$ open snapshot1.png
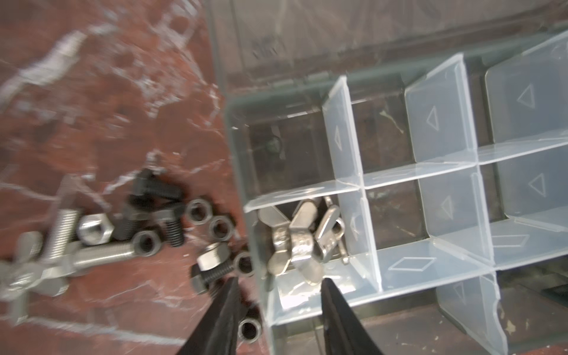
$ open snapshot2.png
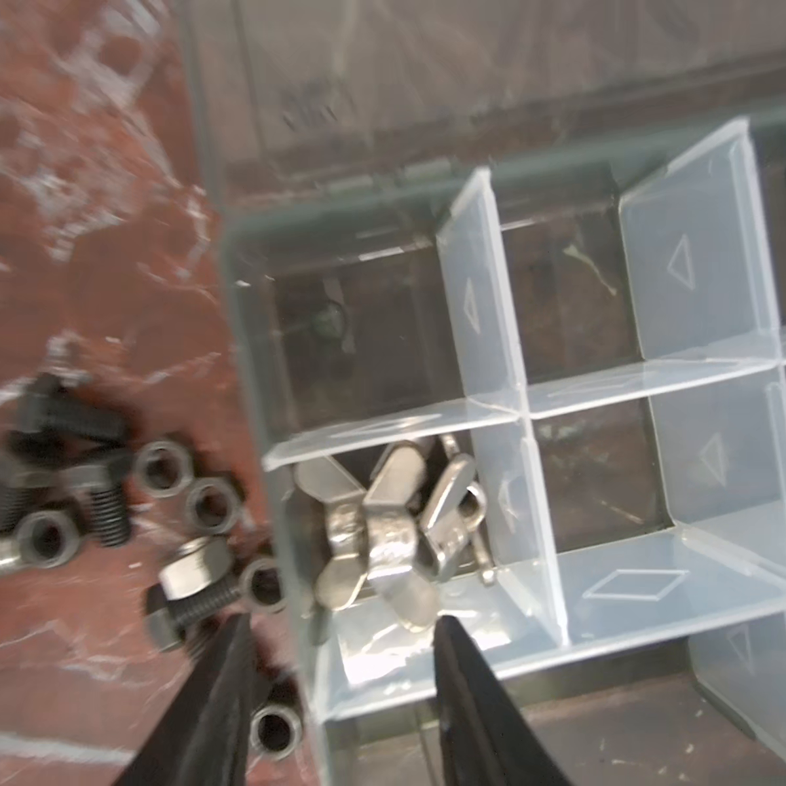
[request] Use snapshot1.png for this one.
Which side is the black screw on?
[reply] left
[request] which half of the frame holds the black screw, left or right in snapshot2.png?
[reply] left
